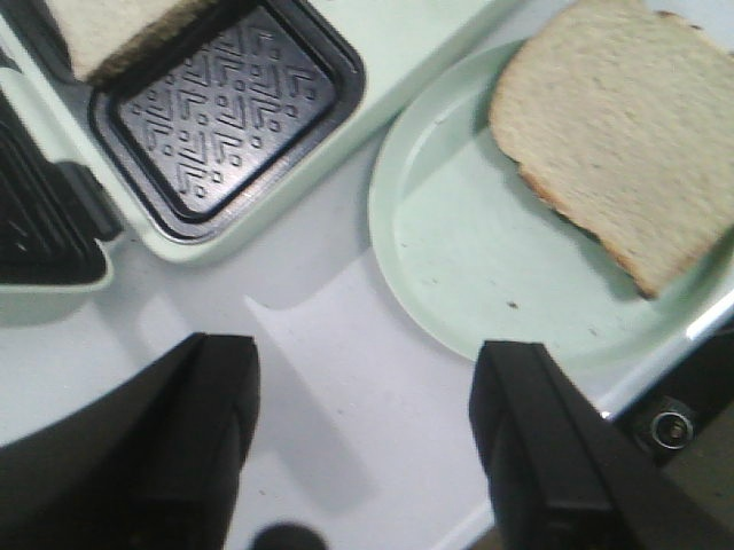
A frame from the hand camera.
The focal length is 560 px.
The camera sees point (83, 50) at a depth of 12in.
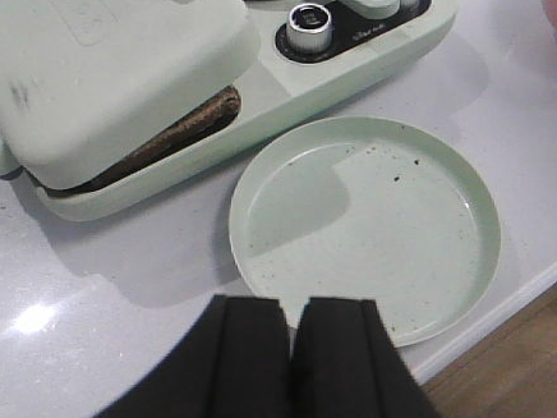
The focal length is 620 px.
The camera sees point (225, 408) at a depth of 3in.
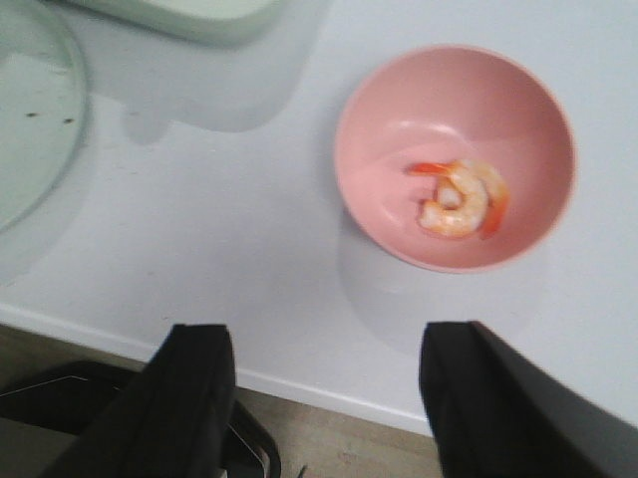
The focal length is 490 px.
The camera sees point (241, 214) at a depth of 12in.
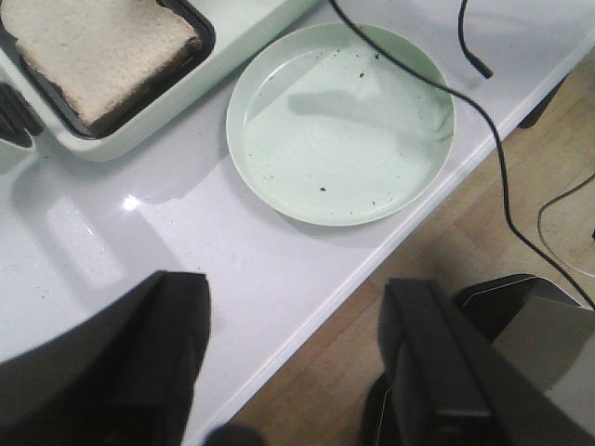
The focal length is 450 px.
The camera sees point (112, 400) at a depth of 3in.
